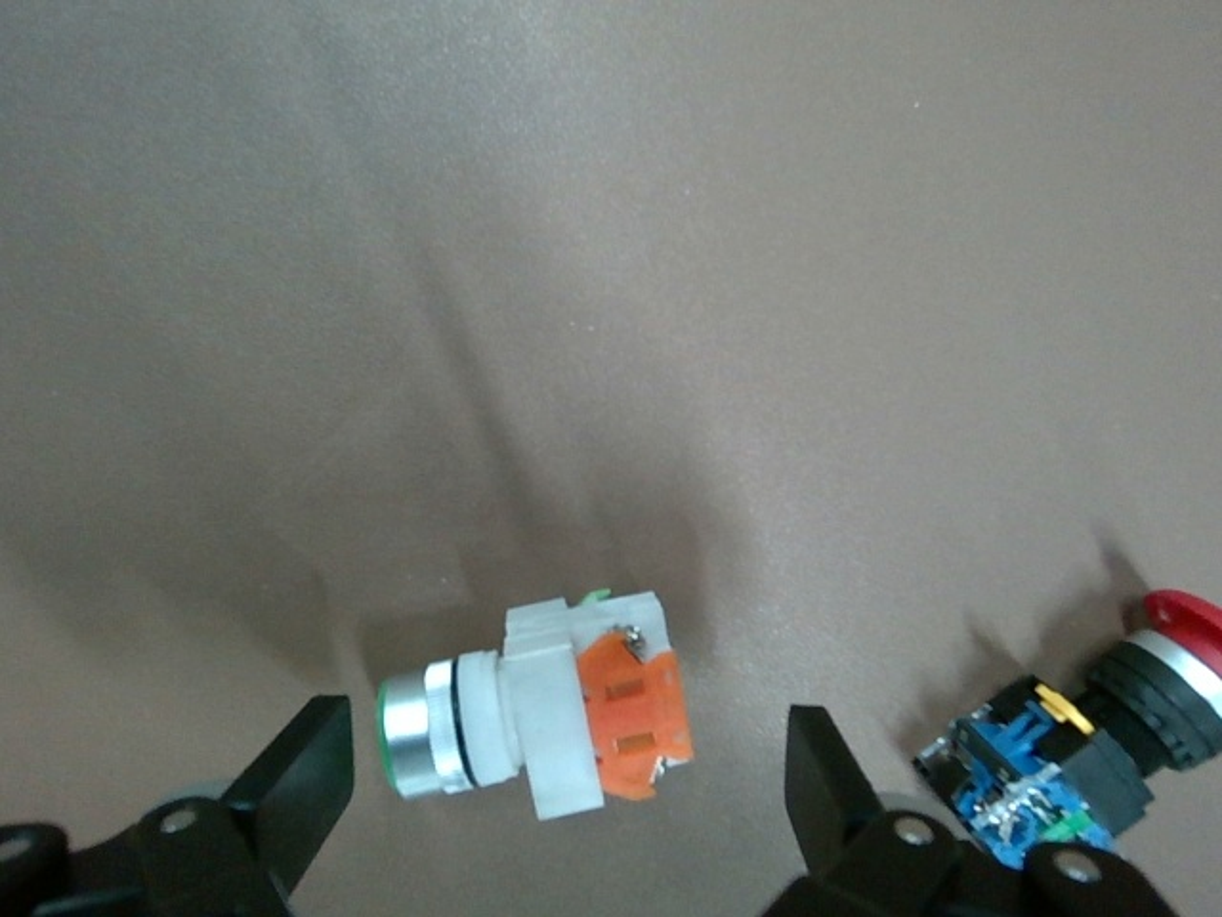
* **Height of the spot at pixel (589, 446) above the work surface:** 0 centimetres
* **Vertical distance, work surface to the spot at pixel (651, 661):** 3 centimetres
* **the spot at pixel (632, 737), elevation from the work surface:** 3 centimetres
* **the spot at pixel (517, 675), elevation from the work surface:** 3 centimetres
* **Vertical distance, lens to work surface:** 17 centimetres
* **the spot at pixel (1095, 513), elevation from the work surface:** 0 centimetres
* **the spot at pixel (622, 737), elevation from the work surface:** 3 centimetres
